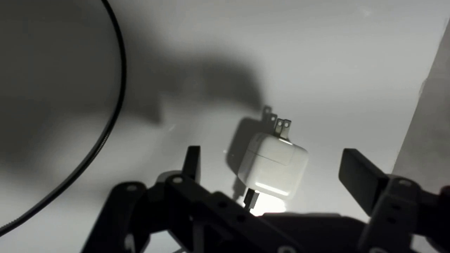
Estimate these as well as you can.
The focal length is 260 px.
**Would a ruler show the white plug located at <272, 167> as wider than 3 cm? True or false?**
True

